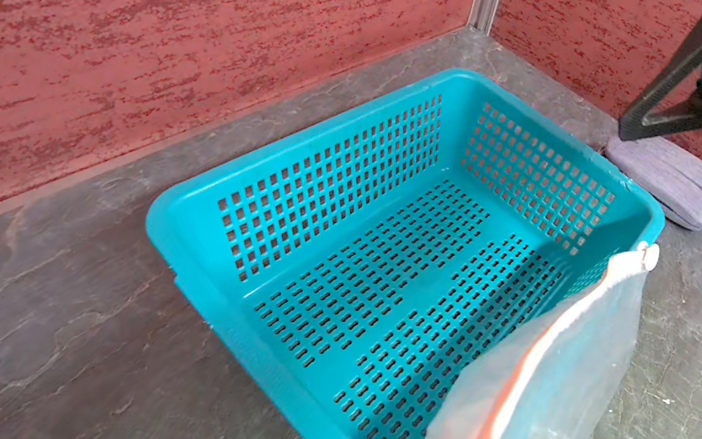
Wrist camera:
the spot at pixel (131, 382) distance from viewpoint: 36cm
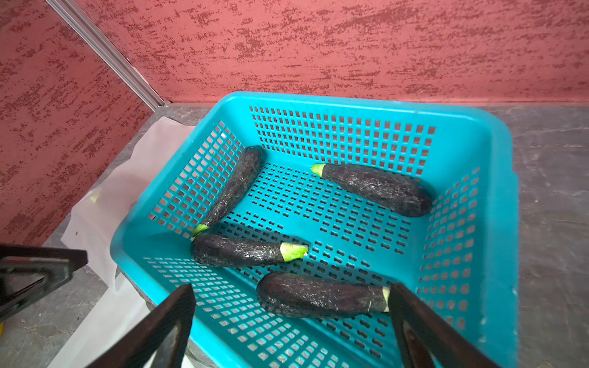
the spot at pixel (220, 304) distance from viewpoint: 20cm
